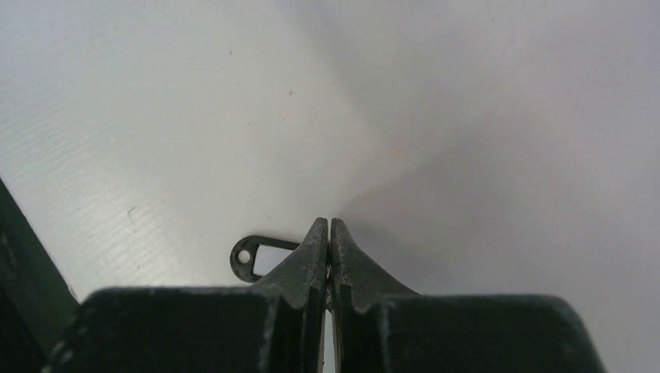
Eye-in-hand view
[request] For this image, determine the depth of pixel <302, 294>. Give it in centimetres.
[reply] 7.1 centimetres
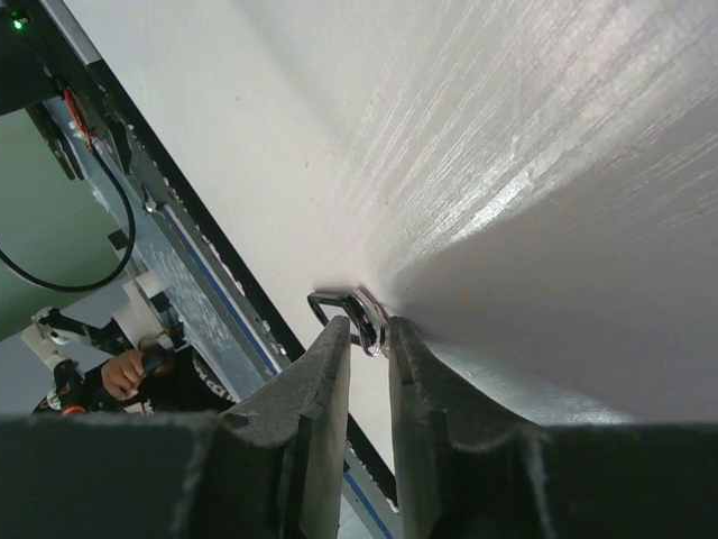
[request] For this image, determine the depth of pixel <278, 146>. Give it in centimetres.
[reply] 15.2 centimetres
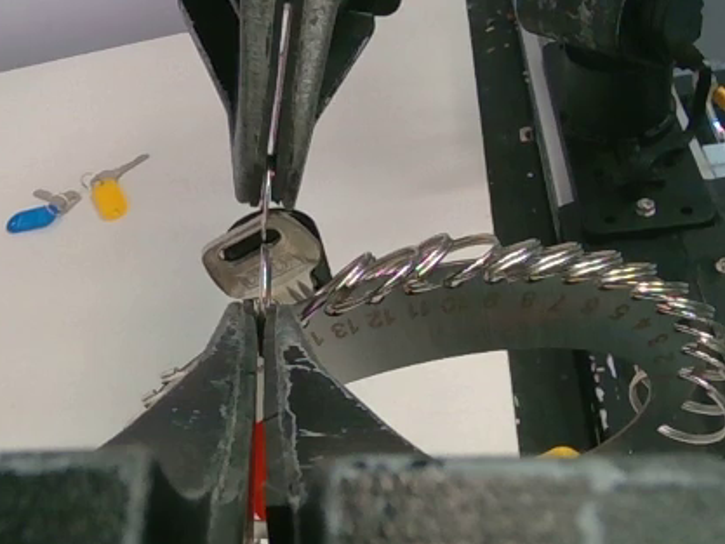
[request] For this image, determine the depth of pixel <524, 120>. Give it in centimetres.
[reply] 55.2 centimetres
